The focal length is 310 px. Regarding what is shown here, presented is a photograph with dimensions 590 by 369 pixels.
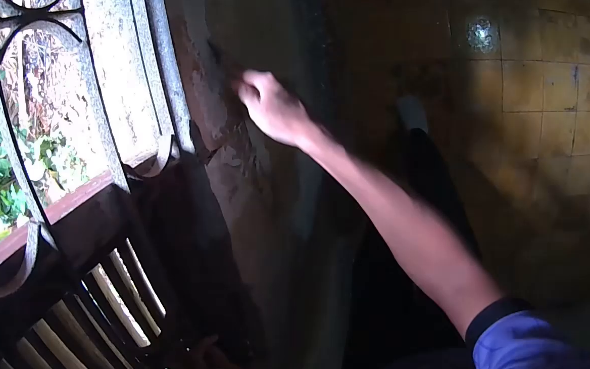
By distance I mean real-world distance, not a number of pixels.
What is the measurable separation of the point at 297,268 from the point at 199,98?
557 mm

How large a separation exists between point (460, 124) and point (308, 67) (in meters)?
0.617

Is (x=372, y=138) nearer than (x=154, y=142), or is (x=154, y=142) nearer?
(x=154, y=142)

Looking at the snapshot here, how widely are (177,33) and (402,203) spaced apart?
1.079ft

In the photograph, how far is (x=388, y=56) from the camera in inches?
39.02

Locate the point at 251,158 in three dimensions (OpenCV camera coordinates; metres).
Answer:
(-0.076, -0.046, 0.545)

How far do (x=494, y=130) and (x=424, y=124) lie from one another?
1.041 ft

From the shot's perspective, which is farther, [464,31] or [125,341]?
[464,31]

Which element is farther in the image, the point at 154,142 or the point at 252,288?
the point at 252,288

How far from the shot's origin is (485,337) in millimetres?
215

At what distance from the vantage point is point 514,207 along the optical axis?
3.809 ft

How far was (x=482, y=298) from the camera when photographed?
251 mm

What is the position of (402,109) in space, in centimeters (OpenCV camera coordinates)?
(38.9, -26.3, 105.0)

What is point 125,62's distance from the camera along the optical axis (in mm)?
321

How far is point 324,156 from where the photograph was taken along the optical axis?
0.344 m

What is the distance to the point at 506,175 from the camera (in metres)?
1.105

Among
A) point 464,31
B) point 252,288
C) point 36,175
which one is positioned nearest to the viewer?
point 252,288

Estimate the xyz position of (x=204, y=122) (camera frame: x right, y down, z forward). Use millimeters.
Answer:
(-119, -82, 393)

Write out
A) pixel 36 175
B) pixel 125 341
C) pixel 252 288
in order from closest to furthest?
pixel 125 341, pixel 252 288, pixel 36 175

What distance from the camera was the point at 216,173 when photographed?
16.92 inches

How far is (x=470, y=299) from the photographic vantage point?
263 millimetres

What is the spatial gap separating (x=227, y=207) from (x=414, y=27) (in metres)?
0.895

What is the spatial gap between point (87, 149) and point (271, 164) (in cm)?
160.8
